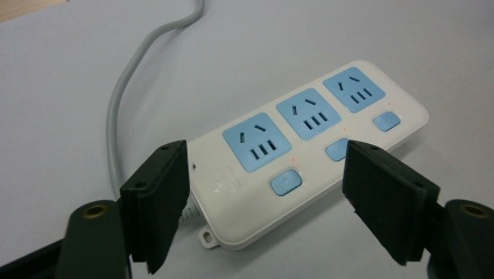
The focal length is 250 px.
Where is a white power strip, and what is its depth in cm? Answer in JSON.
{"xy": [266, 161], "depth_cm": 15.8}
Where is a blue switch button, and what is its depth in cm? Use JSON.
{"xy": [287, 181], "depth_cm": 15.1}
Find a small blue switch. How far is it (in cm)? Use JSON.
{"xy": [337, 149], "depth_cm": 16.2}
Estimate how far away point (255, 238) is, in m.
0.14
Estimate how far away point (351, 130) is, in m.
0.17
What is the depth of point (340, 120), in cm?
17.3
